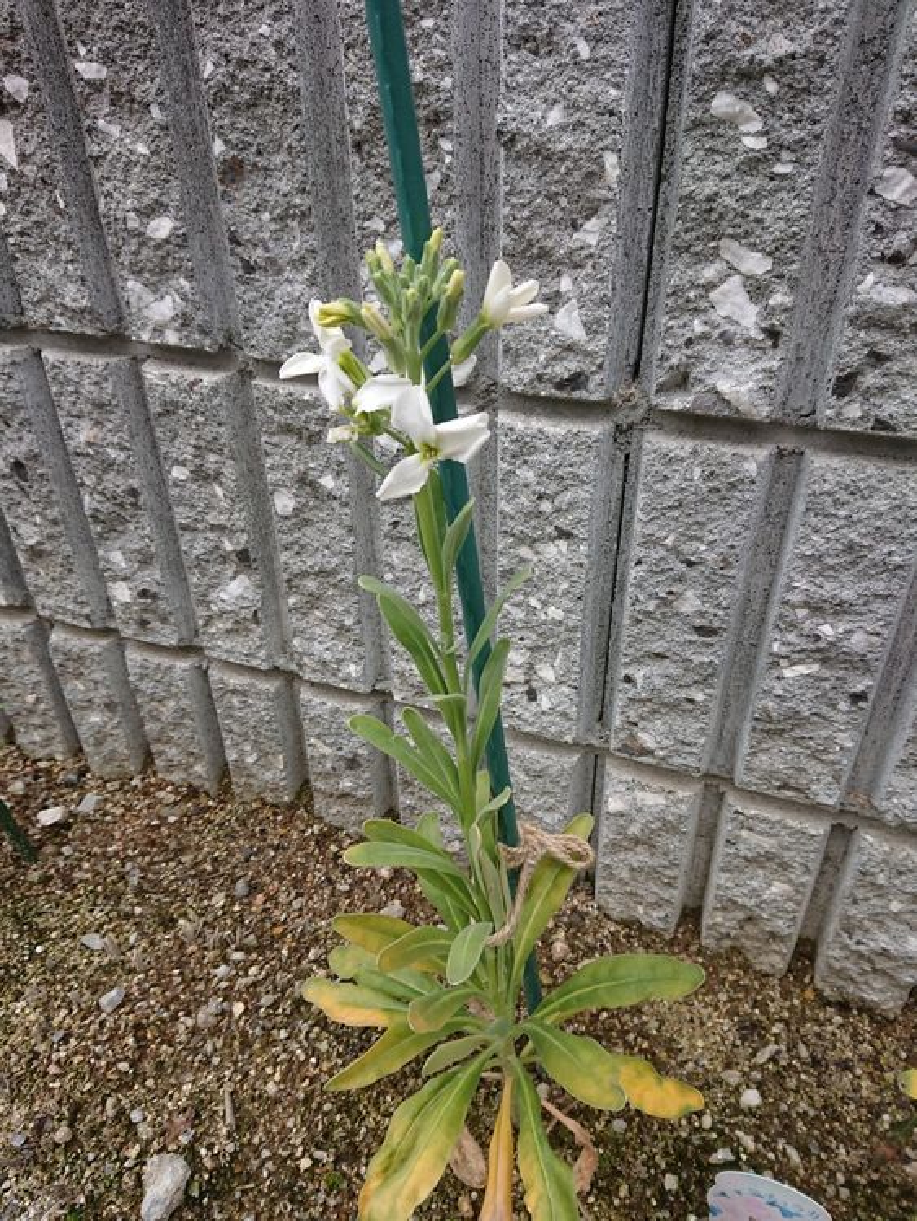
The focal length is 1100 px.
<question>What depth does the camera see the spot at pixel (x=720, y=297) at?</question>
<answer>~20.4 inches</answer>
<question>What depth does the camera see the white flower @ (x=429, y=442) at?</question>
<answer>~16.0 inches</answer>
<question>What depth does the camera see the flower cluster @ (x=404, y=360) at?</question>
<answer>~16.5 inches</answer>
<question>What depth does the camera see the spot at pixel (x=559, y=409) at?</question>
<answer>~22.7 inches</answer>
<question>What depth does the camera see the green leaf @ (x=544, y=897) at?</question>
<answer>~23.5 inches</answer>
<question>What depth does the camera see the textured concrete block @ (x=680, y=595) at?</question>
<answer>~23.3 inches</answer>
